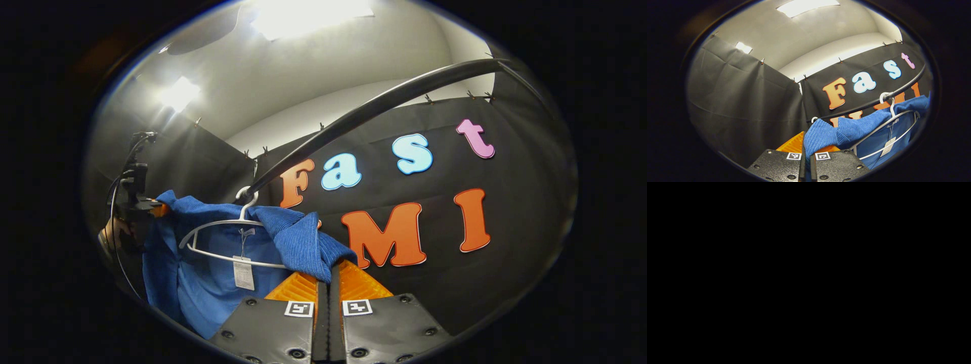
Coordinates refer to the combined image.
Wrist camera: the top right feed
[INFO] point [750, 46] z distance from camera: 1.16 m
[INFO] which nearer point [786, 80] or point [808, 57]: point [786, 80]
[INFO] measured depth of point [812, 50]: 1.95 m
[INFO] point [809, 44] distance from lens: 1.72 m
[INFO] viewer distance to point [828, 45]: 1.73 m
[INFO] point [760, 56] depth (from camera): 1.60 m
